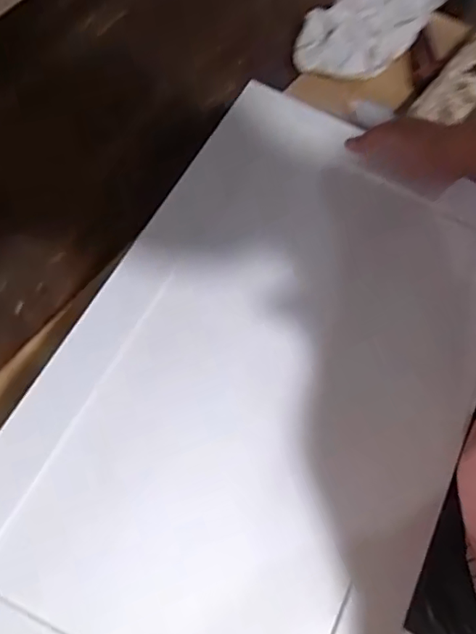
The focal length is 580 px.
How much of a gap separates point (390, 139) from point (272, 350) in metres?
0.278

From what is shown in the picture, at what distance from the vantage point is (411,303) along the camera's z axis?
0.632 meters

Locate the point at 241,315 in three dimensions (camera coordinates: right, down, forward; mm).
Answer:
(5, -2, 613)

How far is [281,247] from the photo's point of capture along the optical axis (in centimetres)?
62.8

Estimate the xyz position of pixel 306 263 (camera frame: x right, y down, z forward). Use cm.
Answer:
(7.6, -5.9, 62.9)

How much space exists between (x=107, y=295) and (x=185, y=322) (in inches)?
3.26

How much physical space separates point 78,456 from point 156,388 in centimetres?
9.7

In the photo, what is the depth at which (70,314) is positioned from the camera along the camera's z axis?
0.733 metres

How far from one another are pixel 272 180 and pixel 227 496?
0.348 meters

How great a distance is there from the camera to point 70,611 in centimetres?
47.1

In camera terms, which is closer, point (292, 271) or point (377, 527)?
point (377, 527)

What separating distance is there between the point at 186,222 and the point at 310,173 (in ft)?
0.508

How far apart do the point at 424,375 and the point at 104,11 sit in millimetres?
811

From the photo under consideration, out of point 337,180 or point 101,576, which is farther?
point 337,180

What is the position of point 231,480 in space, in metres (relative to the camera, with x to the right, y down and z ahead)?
(-0.006, 0.158, 0.555)

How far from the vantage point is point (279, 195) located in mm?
650

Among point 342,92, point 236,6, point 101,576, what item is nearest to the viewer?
point 101,576

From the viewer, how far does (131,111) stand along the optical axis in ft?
3.154

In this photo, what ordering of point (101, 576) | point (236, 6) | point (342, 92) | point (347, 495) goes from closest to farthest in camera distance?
point (101, 576) → point (347, 495) → point (342, 92) → point (236, 6)

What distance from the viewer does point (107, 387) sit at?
0.568 meters

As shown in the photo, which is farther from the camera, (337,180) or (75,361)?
(337,180)

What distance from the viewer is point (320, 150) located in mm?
676

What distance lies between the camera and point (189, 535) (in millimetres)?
522
